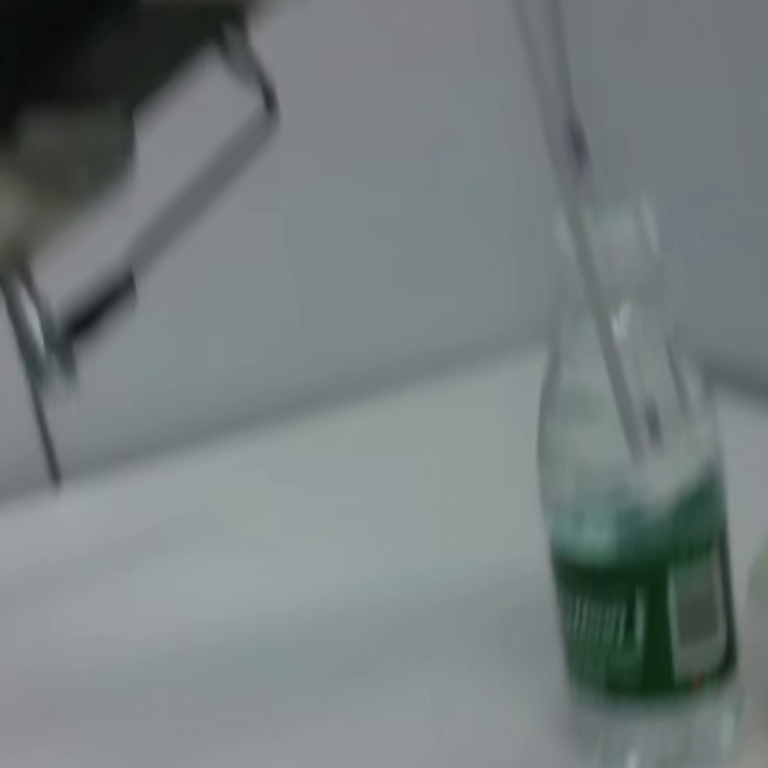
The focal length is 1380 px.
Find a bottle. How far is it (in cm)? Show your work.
Pixel: (636, 526)
Edge pixels: (546, 509), (723, 488)
Apparent span = √((723 − 546)² + (509 − 488)²) = 178 px
Physical span ≈ 5.6 cm
Distance from the camera = focal length × physical span / apparent span = 1380 × 5.6 / 178 = 43.4 cm
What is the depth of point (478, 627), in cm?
58.1
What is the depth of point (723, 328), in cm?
81.7
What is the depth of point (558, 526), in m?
0.442
